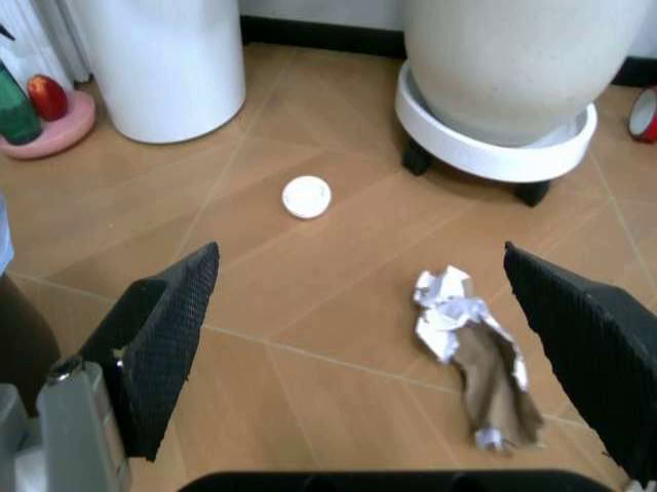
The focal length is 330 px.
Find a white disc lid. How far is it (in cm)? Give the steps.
Position in the image: (307, 195)
Opposite edges: (286, 207), (329, 186)
Apparent size = sqrt((329 - 286)**2 + (207 - 186)**2) = 48 px
Physical size ~ 9.5 cm
Distance = focal length * physical size / apparent size = 330 * 9.5 / 48 = 65.3 cm
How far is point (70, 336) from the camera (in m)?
0.51
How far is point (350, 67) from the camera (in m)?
1.02
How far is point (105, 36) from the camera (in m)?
0.66
